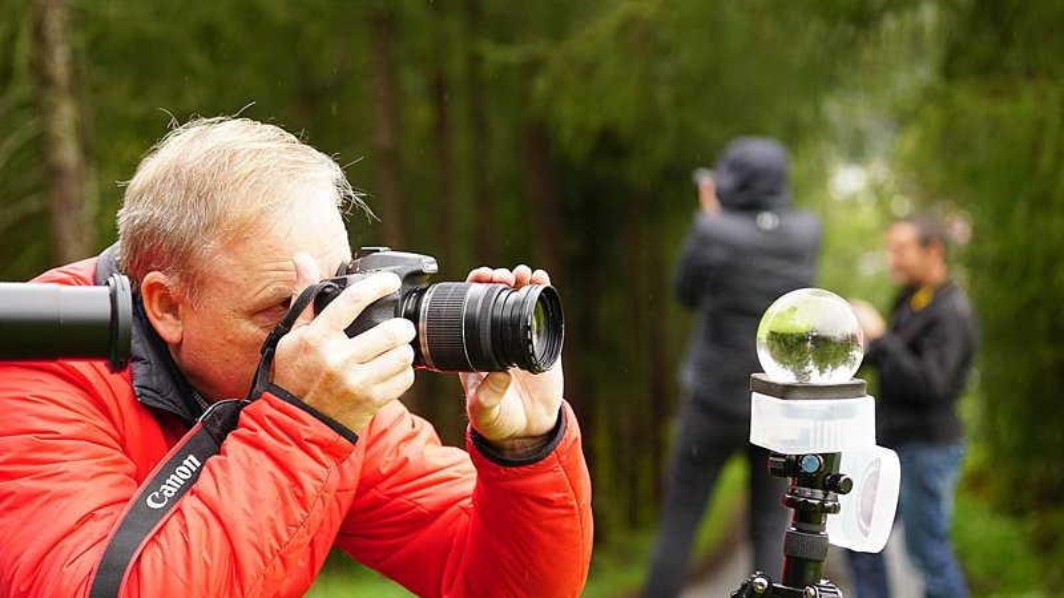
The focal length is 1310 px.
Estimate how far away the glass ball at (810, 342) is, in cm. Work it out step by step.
Edges: (755, 337), (864, 337)
Real span ≈ 15.2 cm
Span in the image = 864 − 755 = 109 px
Distance = focal length × real span ÷ span in the image = 1310 × 15.2 ÷ 109 = 182.7 cm
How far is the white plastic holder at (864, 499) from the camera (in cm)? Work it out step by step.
Edges: (876, 446), (853, 551)
Real span ≈ 15.3 cm
Span in the image = √((876 − 853)² + (551 − 446)²) = 107 px
Distance = focal length × real span ÷ span in the image = 1310 × 15.3 ÷ 107 = 187.3 cm
